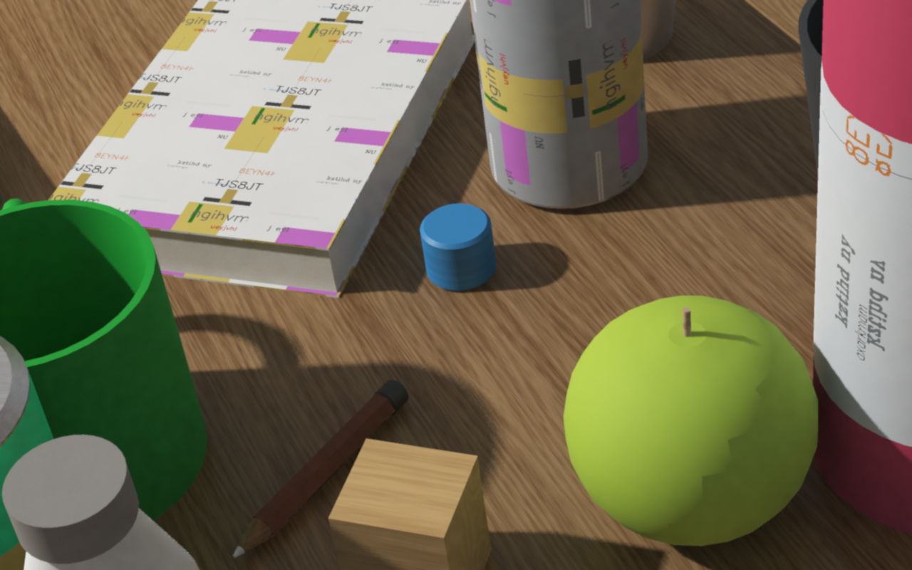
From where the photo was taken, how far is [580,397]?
0.558m

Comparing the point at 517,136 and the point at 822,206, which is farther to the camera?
the point at 517,136

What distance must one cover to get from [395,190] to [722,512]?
25.3 cm

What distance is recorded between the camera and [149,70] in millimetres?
790

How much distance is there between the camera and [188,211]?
0.707 m

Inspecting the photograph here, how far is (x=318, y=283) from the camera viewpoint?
0.697 meters

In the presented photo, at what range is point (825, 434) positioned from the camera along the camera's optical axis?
1.919 ft

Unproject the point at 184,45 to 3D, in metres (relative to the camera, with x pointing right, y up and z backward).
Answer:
(-0.123, 0.109, -0.803)

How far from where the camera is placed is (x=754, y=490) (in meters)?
0.540

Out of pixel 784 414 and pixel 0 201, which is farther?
pixel 0 201

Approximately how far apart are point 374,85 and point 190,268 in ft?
0.383

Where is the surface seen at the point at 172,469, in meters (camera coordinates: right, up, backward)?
(-0.099, -0.064, -0.615)

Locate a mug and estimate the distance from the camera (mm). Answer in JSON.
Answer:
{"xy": [117, 366], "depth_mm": 573}

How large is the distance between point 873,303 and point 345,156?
0.269 metres

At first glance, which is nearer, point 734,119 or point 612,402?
point 612,402

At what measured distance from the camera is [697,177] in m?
0.729

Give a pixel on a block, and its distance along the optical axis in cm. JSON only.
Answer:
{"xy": [411, 511], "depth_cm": 54.6}

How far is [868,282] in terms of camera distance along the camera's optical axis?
520 mm

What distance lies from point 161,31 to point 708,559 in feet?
1.386
